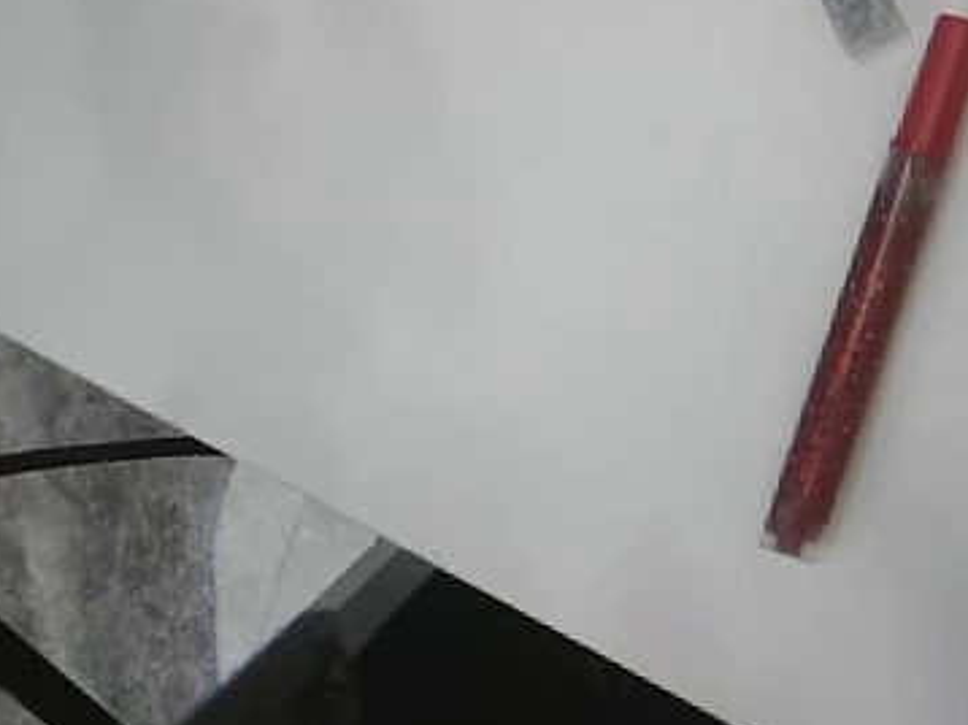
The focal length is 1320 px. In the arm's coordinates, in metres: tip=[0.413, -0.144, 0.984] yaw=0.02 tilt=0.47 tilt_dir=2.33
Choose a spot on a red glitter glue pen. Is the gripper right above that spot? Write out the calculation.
Red glitter glue pen: pixel (866, 290)
Going straight down, the gripper lands at: (928, 402)
Gap right in the picture: about -0.013 m
Gap up in the picture: about 0.026 m
Picture right, in the arm's axes = (cos(yaw), sin(yaw)) = (cos(0.02), sin(0.02)) = (1.000, 0.020)
Picture up, in the arm's axes = (-sin(yaw), cos(yaw)) = (-0.020, 1.000)
Move = gap right * picture right + gap up * picture up = -0.013 * (1.000, 0.020) + 0.026 * (-0.020, 1.000) = (-0.014, 0.026) m
Goal = tip + move = (0.413, -0.144) + (-0.014, 0.026) = (0.399, -0.118) m
Length of the move = sqrt((-0.014)^2 + 0.026^2) = 0.030 m
Lined up (within 0.02 m)? 0.030 >= 0.02, so no
